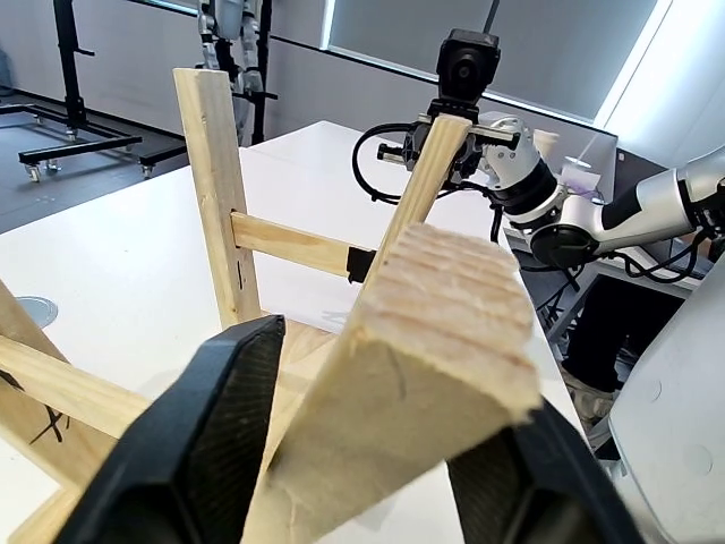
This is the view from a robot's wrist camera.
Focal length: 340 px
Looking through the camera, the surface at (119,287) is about 14.9 inches away.
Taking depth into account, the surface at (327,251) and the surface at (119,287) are 10.9 inches apart.
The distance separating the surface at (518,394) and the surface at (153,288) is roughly 16.7 inches.
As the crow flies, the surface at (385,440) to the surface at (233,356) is 1.3 inches.
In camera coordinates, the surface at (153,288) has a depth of 15.3 inches.
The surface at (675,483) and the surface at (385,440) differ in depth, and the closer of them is the surface at (385,440).
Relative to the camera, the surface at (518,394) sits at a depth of 2.2 inches.
